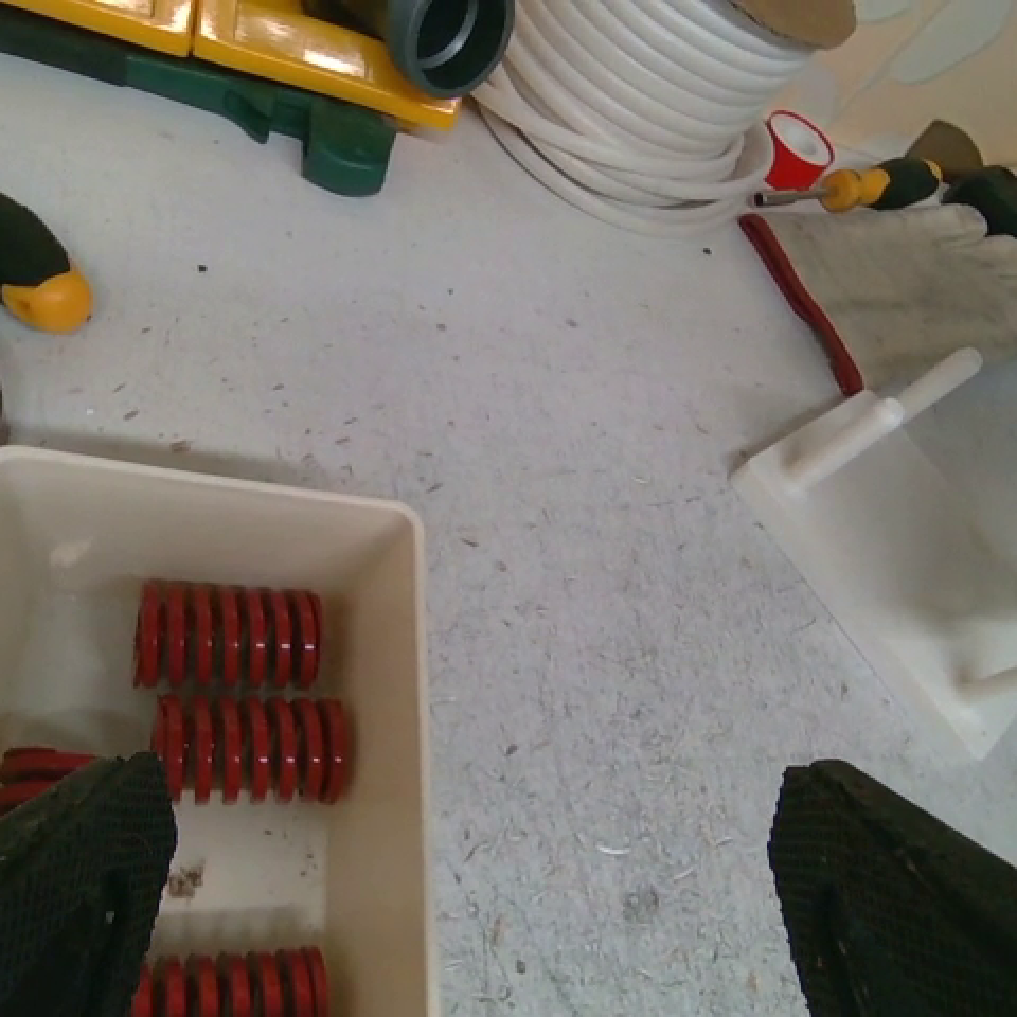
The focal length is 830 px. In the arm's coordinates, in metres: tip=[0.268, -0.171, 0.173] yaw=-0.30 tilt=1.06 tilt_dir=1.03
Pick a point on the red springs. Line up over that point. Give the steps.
Red springs: at (246, 746)
Going straight down, the gripper lands at: (255, 939)
Offset right in the picture ≈ -0.012 m
Offset up in the picture ≈ 0.045 m
Picture right, in the arm's axes = (cos(yaw), sin(yaw)) = (cos(-0.30), sin(-0.30)) = (0.955, -0.296)
Picture up, in the arm's axes = (-sin(yaw), cos(yaw)) = (0.296, 0.955)
Move = offset right × picture right + offset up × picture up = -0.012 × (0.955, -0.296) + 0.045 × (0.296, 0.955) = (0.002, 0.047) m
Goal = tip + move = (0.268, -0.171) + (0.002, 0.047) = (0.270, -0.124) m
Length of the move = √(0.002² + 0.047²) = 0.047 m
Lined up before moving (within 0.02 m)? 0.047 ≥ 0.02, so no
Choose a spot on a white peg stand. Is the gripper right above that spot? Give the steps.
White peg stand: at (971, 551)
Going straight down, the gripper lands at: (255, 939)
Offset right in the picture ≈ 0.344 m
Offset up in the picture ≈ 0.192 m
Picture right, in the arm's axes = (cos(yaw), sin(yaw)) = (cos(-0.30), sin(-0.30)) = (0.955, -0.296)
Picture up, in the arm's axes = (-sin(yaw), cos(yaw)) = (0.296, 0.955)
Move = offset right × picture right + offset up × picture up = 0.344 × (0.955, -0.296) + 0.192 × (0.296, 0.955) = (0.385, 0.082) m
Goal = tip + move = (0.268, -0.171) + (0.385, 0.082) = (0.653, -0.089) m
Length of the move = √(0.385² + 0.082²) = 0.394 m
Lined up (within 0.02 m)? 0.394 ≥ 0.02, so no
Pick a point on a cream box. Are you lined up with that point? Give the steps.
Cream box: at (399, 636)
Going straight down, the gripper lands at: (255, 939)
Offset right in the picture ≈ 0.020 m
Offset up in the picture ≈ 0.069 m
Picture right, in the arm's axes = (cos(yaw), sin(yaw)) = (cos(-0.30), sin(-0.30)) = (0.955, -0.296)
Picture up, in the arm's axes = (-sin(yaw), cos(yaw)) = (0.296, 0.955)
Move = offset right × picture right + offset up × picture up = 0.020 × (0.955, -0.296) + 0.069 × (0.296, 0.955) = (0.040, 0.060) m
Goal = tip + move = (0.268, -0.171) + (0.040, 0.060) = (0.308, -0.111) m
Length of the move = √(0.040² + 0.060²) = 0.072 m
Lined up (within 0.02 m)? 0.072 ≥ 0.02, so no
